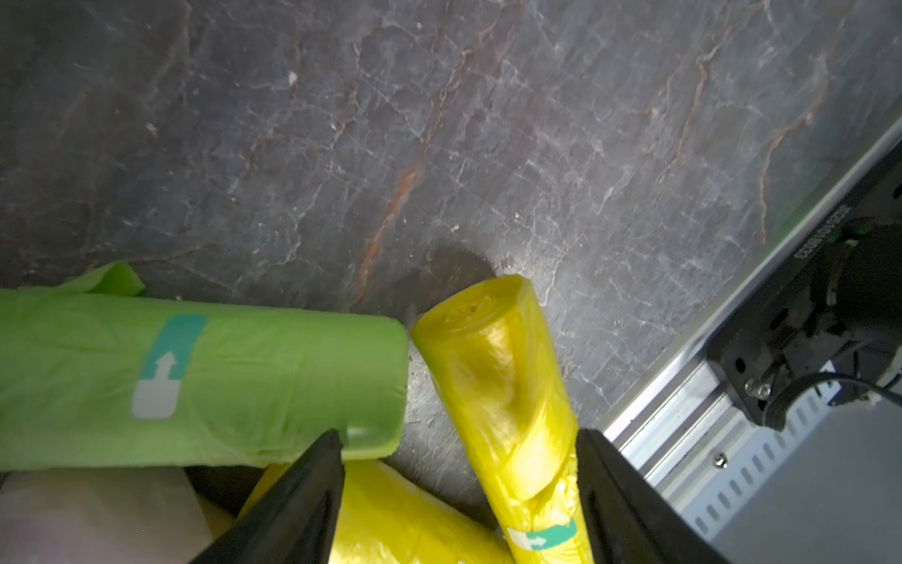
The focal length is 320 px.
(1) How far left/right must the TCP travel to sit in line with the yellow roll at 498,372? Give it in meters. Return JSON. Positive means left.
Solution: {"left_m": -0.015}
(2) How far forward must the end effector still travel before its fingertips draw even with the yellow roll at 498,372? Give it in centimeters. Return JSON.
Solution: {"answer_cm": 2.0}
